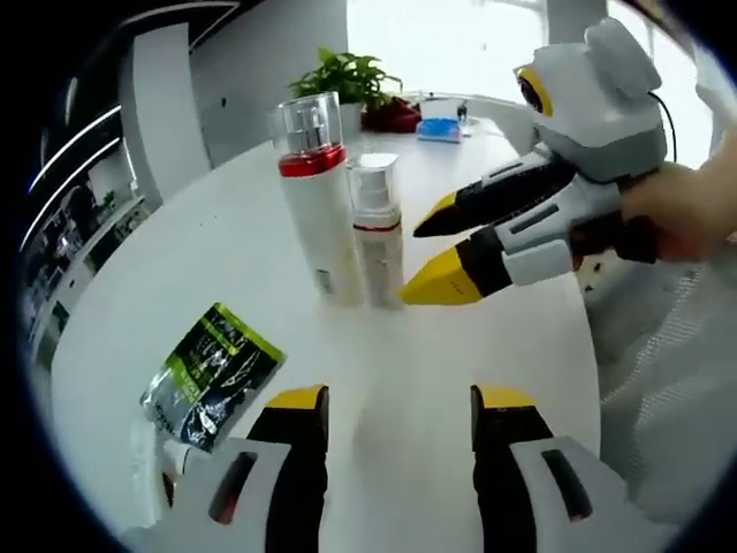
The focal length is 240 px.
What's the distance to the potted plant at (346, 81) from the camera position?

565 millimetres

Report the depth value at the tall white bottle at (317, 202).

139 millimetres

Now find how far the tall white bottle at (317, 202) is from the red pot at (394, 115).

807 millimetres

